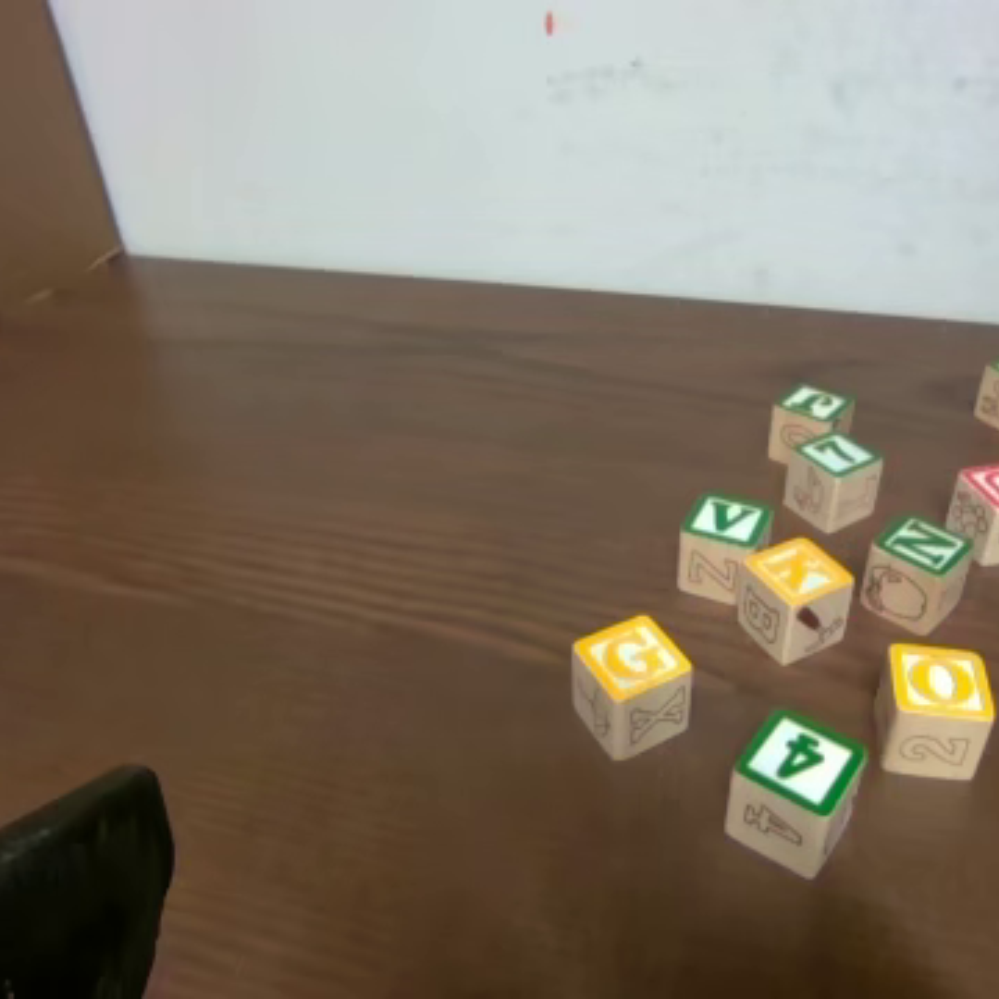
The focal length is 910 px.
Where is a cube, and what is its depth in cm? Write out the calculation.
Location: (792, 792)
Opposite edges: (762, 853), (824, 729)
Apparent span = sqrt((824 - 762)^2 + (853 - 729)^2) = 139 px
Real span ≈ 4.1 cm
Distance = focal length * real span / apparent span = 910 * 4.1 / 139 = 26.8 cm
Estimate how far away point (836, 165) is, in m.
0.55
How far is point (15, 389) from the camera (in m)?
0.52
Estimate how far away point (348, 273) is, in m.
0.66
